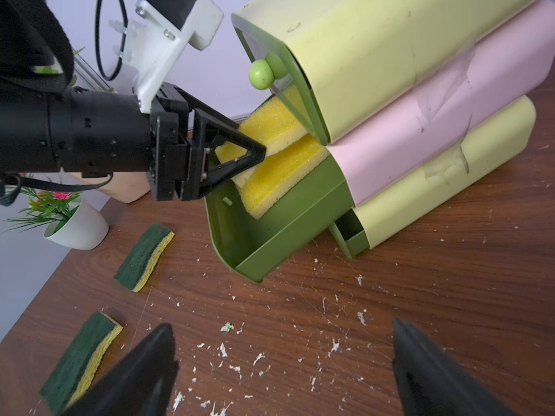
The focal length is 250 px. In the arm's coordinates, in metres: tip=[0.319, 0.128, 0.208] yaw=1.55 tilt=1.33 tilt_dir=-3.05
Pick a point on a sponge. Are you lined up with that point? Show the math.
Sponge: pixel (277, 164)
Going straight down, the gripper lands: below the picture
Gap right in the picture ≈ -0.020 m
Gap up in the picture ≈ 0.196 m
Picture right, in the arm's axes = (cos(yaw), sin(yaw)) = (cos(1.55), sin(1.55)) = (0.021, 1.000)
Picture up, in the arm's axes = (-sin(yaw), cos(yaw)) = (-1.000, 0.021)
Move = gap right × picture right + gap up × picture up = -0.020 × (0.021, 1.000) + 0.196 × (-1.000, 0.021) = (-0.196, -0.016) m
Goal = tip + move = (0.319, 0.128) + (-0.196, -0.016) = (0.123, 0.112) m
Length of the move = √((-0.196)² + (-0.016)²) = 0.197 m
Lined up (within 0.02 m)? 0.197 ≥ 0.02, so no
